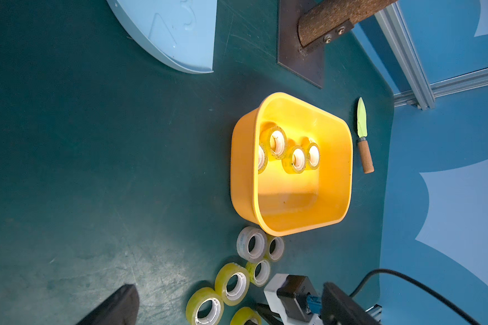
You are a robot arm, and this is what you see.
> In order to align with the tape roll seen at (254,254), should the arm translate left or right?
right
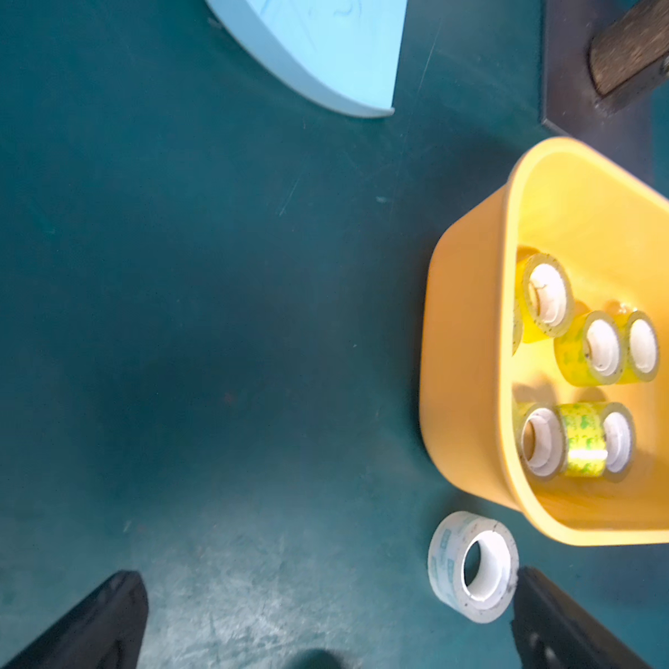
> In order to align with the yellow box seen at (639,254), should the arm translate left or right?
right
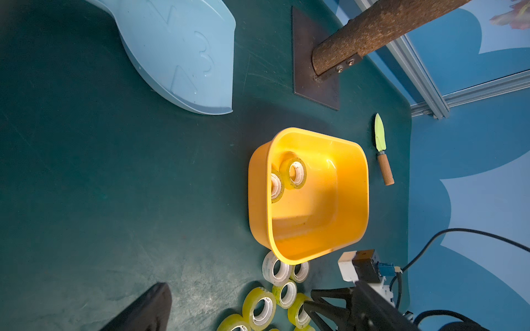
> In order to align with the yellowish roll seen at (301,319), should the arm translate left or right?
right
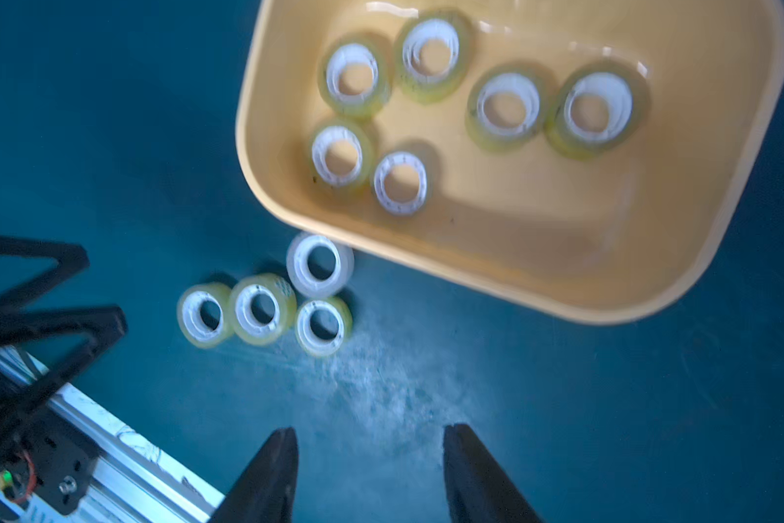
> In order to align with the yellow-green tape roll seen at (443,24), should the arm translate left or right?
right
